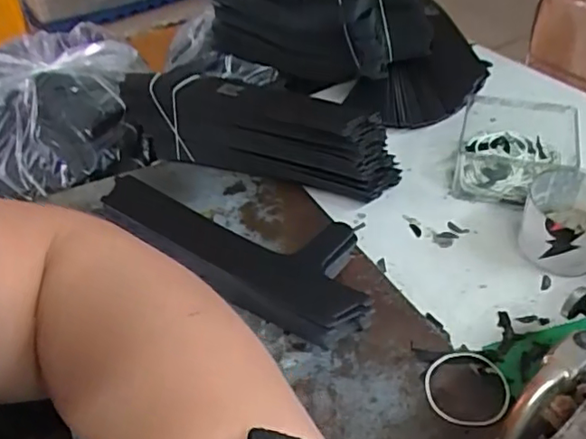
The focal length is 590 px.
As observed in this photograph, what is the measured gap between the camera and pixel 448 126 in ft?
2.04

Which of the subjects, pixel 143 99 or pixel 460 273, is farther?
pixel 143 99

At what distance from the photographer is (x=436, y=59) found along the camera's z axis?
684 mm

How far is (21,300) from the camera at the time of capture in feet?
0.74

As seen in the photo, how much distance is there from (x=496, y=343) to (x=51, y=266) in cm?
31.5

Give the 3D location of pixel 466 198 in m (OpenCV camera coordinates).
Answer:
(0.157, -0.019, 0.537)

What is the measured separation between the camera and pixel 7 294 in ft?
0.73

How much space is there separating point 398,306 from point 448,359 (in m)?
0.06

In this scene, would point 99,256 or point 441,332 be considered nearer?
point 99,256

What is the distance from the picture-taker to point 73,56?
648mm

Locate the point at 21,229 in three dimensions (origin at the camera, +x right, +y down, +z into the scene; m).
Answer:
(-0.112, 0.004, 0.239)

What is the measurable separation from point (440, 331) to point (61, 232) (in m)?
0.29

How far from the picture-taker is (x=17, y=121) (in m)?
0.60

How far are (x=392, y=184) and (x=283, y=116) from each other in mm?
118

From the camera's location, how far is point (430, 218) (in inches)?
20.46

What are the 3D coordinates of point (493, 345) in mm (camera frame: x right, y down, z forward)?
(142, 90, 422)

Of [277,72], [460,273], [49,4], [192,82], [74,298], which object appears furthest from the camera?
[49,4]

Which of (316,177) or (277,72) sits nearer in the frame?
(316,177)

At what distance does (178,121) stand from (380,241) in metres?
0.22

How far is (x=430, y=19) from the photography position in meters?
0.64

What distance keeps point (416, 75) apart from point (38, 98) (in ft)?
1.40

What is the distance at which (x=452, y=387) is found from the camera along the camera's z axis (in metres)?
0.40

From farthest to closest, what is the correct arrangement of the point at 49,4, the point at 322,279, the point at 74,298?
the point at 49,4
the point at 322,279
the point at 74,298
